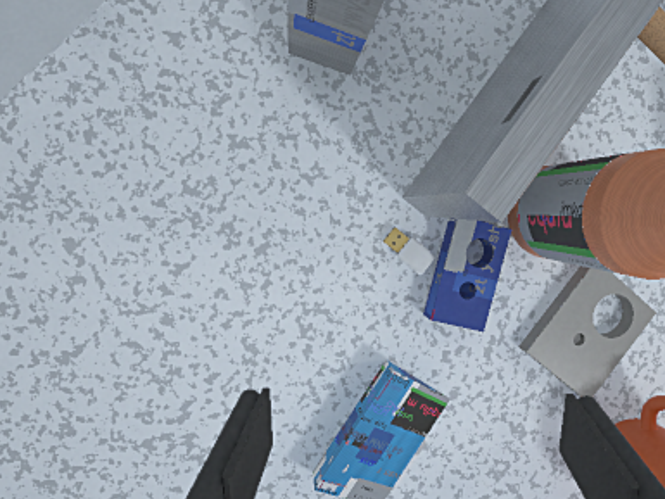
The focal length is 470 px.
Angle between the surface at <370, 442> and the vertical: 69°
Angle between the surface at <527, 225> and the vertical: 0°
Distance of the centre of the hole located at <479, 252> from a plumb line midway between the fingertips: 3.6 inches
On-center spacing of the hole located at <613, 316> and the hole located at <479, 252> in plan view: 4.4 inches
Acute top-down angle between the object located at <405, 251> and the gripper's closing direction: 38°
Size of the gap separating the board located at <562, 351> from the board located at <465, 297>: 1.4 inches
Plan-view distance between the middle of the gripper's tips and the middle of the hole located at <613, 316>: 7.4 inches
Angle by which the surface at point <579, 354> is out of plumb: 89°
